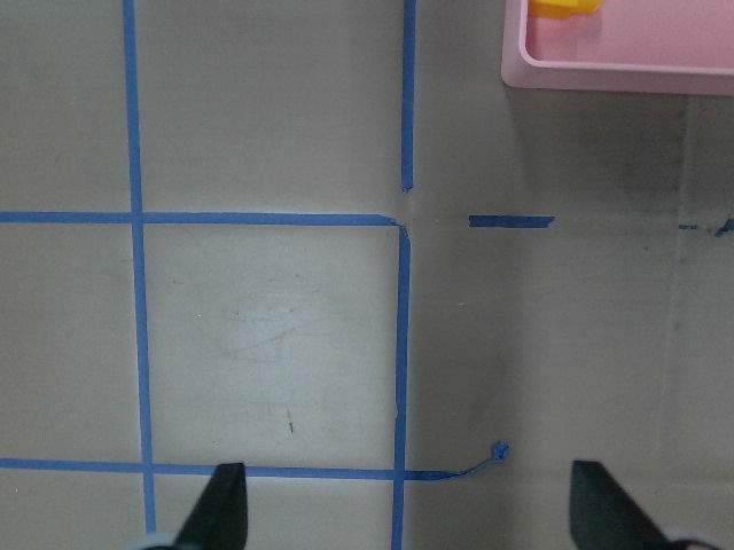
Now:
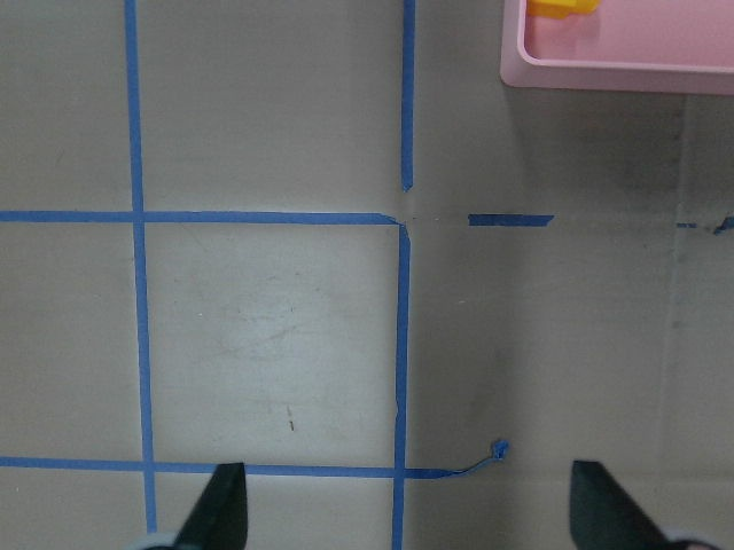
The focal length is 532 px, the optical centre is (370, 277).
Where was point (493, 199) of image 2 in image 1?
[494, 201]
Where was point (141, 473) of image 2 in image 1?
[140, 475]
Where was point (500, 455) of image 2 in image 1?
[501, 457]
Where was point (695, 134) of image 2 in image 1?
[697, 135]
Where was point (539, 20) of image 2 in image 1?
[540, 20]
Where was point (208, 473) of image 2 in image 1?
[207, 475]
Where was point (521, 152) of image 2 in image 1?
[522, 154]
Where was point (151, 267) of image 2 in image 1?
[150, 268]
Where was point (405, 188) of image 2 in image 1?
[405, 189]
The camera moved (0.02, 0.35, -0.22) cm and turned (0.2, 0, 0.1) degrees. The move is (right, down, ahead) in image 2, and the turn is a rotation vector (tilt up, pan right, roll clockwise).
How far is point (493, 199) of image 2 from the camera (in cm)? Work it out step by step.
Match in image 1: (494, 201)
Lens distortion: small
Without the rotation = (494, 201) rotated by (-0.2, 0, -0.1) degrees = (494, 203)
Shift in y = 203 - 199 = 4 px, too small to triangulate
Estimated depth: about 46.8 cm
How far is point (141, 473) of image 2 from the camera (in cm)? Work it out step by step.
Match in image 1: (140, 475)
Lens distortion: small
Without the rotation = (140, 475) rotated by (-0.2, 0, -0.1) degrees = (140, 478)
Shift in y = 478 - 473 = 5 px, too small to triangulate
Estimated depth: about 51.2 cm
